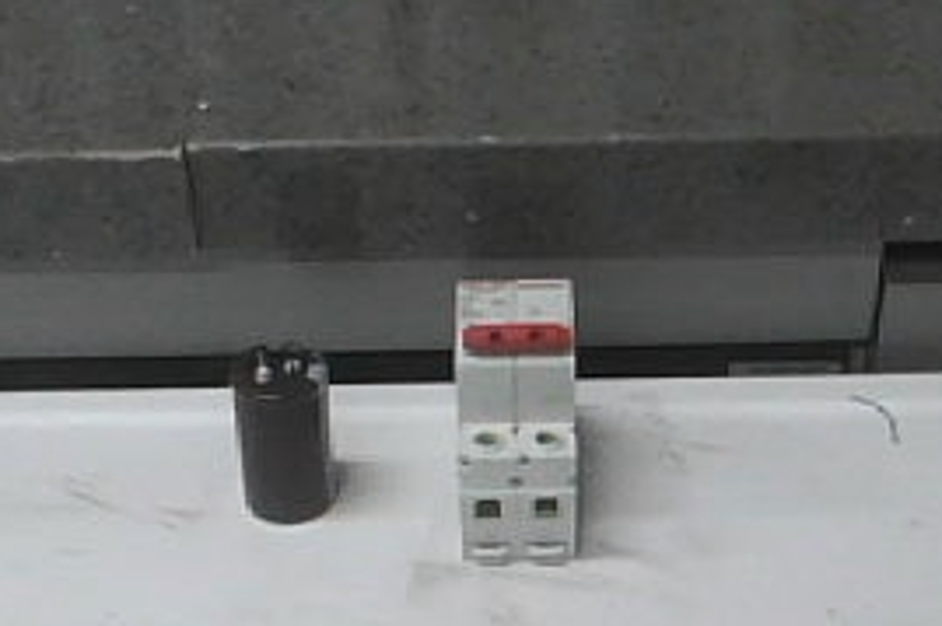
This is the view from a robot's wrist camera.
Q: To grasp the breaker @ column 516, row 323, what opening width is needed, in mm? Return JSON.
A: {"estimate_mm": 33}
Q: Measure the breaker @ column 516, row 323 for me, longest side. Report lengths in mm. Return JSON.
A: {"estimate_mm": 84}
